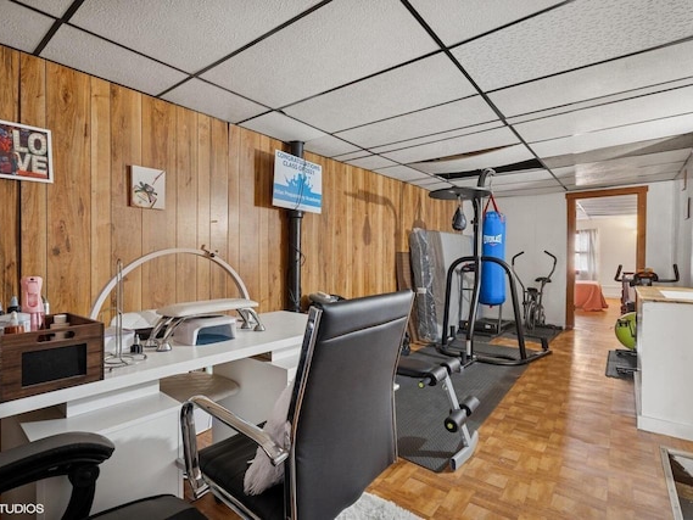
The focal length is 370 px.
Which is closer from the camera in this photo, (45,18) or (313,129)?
(45,18)

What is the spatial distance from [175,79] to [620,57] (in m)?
2.43

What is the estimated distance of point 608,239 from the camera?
11265 mm

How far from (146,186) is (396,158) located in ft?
8.39

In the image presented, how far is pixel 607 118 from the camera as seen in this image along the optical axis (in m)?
2.88

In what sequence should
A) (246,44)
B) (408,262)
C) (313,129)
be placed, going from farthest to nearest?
(408,262) > (313,129) > (246,44)

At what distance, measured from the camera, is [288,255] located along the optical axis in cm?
333

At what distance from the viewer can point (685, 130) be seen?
321 cm

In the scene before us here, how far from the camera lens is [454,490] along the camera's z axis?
1.93m

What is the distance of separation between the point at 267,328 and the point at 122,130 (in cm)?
149

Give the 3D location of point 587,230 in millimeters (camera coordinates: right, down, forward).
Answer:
(7206, -875, 11418)

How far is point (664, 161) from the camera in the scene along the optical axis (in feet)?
14.0

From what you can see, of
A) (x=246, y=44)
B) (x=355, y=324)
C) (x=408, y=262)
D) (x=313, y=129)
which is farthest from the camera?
(x=408, y=262)

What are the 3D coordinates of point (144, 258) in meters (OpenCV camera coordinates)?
(-1.13, -0.01, 2.04)

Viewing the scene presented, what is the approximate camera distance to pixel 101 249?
2128mm

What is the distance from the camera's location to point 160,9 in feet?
5.01

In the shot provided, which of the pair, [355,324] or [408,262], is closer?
[355,324]

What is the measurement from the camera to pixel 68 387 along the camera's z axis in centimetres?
121

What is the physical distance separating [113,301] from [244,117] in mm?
1563

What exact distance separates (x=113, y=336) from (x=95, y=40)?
55.8 inches

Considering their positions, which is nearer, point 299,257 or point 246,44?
point 246,44

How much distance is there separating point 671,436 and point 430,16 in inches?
120

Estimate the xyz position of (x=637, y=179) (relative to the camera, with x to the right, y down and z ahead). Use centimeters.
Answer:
(400, -111, 528)
